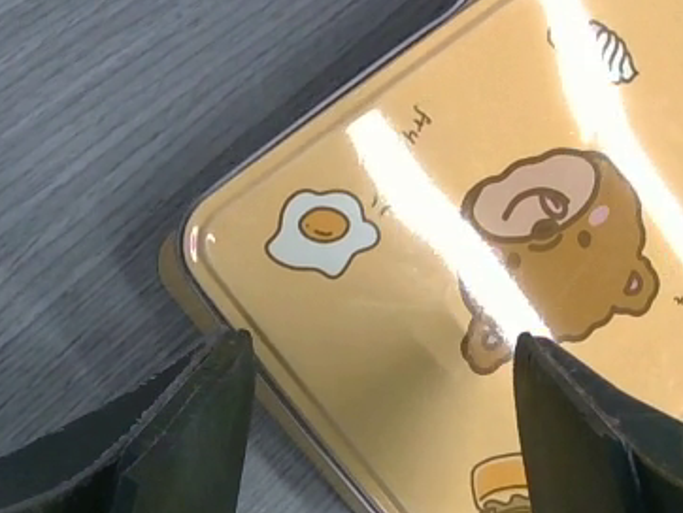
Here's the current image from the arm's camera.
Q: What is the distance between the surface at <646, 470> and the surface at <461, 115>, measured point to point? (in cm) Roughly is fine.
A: 10 cm.
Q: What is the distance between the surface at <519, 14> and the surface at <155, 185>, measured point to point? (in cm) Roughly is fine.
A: 10 cm.
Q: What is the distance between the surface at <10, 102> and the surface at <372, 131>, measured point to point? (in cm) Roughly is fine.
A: 9 cm.
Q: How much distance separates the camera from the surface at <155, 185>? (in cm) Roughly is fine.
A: 20 cm.
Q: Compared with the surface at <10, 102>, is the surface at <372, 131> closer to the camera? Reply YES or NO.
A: YES.
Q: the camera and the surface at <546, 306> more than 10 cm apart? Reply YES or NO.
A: YES.
